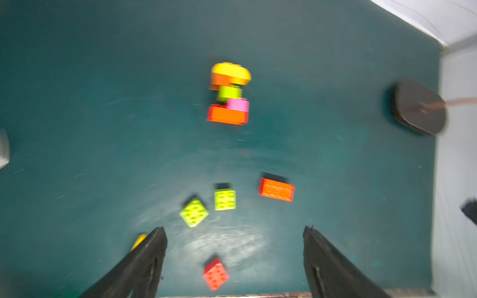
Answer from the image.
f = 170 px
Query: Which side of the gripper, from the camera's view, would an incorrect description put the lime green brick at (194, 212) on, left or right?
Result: right
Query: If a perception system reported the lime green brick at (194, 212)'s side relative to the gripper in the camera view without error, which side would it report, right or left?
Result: left
